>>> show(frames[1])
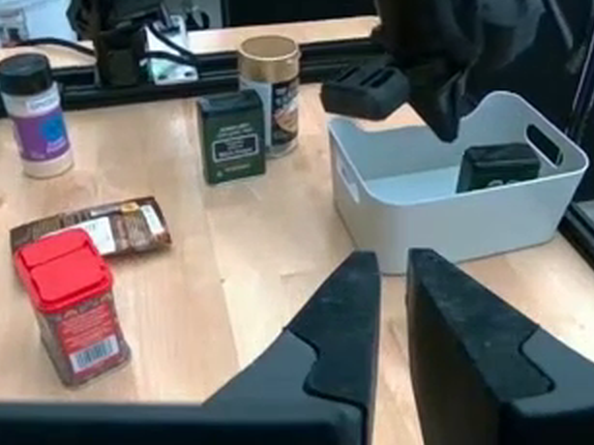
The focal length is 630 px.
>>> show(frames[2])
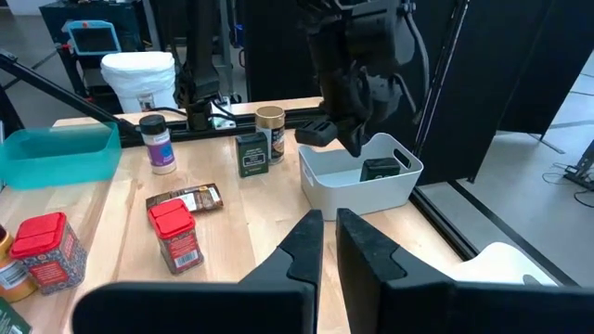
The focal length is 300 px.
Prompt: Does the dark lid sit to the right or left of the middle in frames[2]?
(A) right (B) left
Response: (B) left

